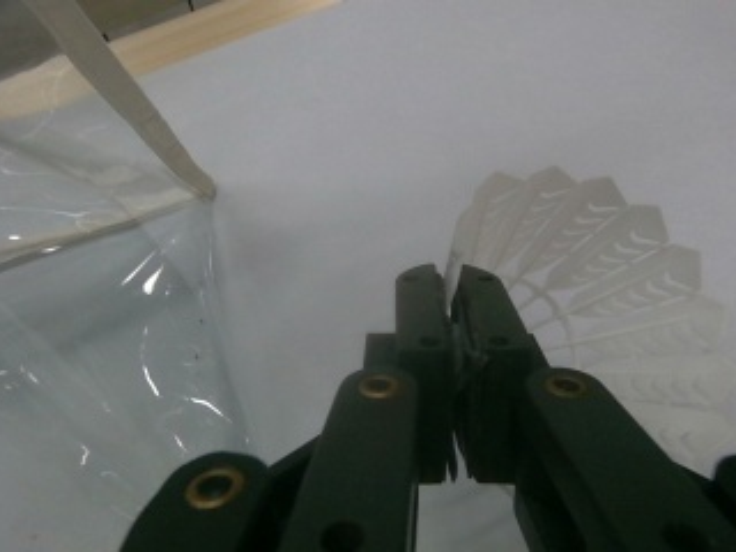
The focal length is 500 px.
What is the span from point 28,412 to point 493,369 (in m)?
0.187

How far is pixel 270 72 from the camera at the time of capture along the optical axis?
0.910 feet

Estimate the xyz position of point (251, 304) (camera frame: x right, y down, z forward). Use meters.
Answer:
(-0.045, 0.011, 0.196)

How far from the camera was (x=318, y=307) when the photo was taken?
0.622 ft

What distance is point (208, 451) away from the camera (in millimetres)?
168

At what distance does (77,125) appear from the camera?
286 millimetres

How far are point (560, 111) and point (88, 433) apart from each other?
0.227 metres

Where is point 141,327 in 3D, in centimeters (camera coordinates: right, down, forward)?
(-8.9, 2.0, 20.1)

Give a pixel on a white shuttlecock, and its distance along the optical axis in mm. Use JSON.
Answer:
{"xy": [599, 286], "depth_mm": 163}

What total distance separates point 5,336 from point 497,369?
217 millimetres

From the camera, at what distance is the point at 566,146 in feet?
0.675

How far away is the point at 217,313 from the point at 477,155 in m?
0.126

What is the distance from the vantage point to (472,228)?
0.184 metres

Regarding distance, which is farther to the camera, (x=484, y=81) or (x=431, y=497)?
(x=484, y=81)

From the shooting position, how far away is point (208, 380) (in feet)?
0.598

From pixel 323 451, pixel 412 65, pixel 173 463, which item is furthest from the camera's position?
pixel 412 65

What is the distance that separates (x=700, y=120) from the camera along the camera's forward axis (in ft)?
0.650

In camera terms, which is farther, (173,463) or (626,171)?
(626,171)

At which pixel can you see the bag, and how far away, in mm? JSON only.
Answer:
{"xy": [56, 311], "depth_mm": 214}
